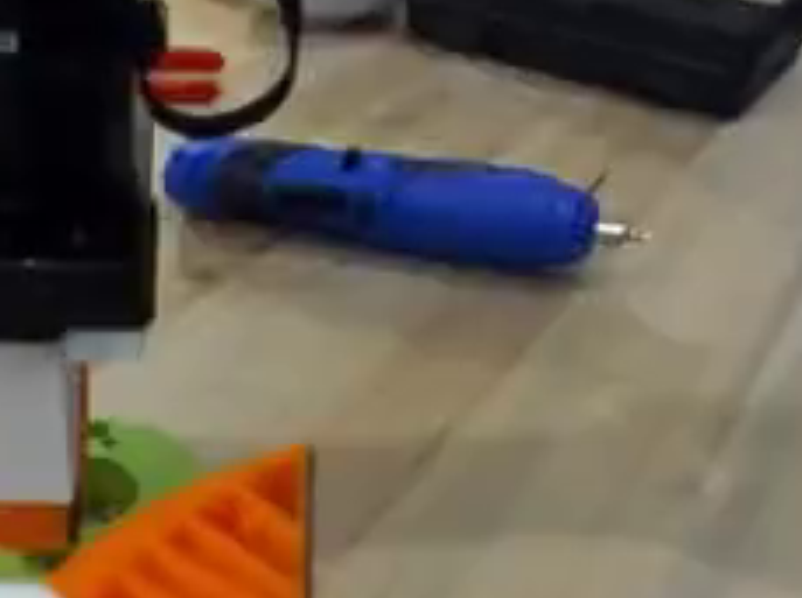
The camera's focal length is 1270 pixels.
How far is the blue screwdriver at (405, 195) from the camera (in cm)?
57.5
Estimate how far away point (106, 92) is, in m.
0.28
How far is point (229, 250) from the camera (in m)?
0.60
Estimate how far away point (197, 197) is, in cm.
61.2
